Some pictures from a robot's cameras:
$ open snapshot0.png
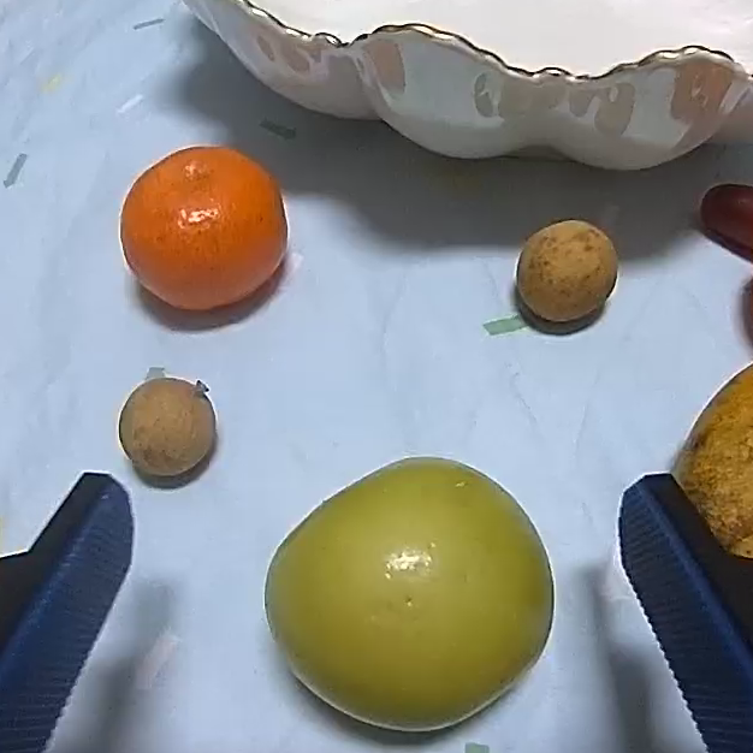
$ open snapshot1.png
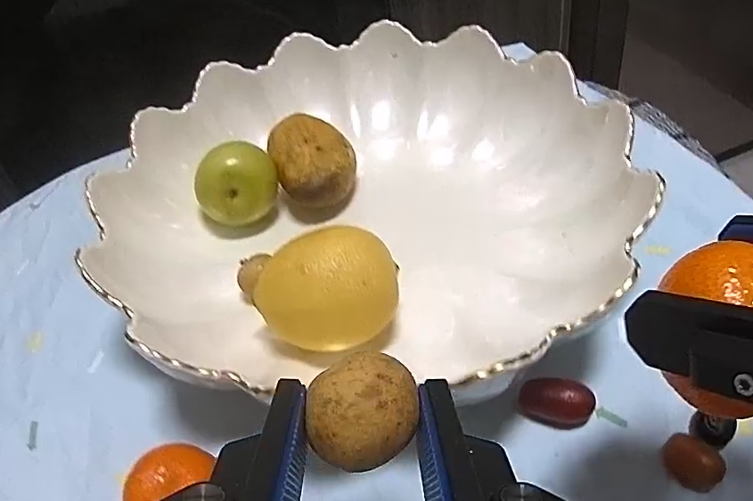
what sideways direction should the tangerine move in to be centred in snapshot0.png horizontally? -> right
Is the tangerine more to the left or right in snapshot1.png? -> left
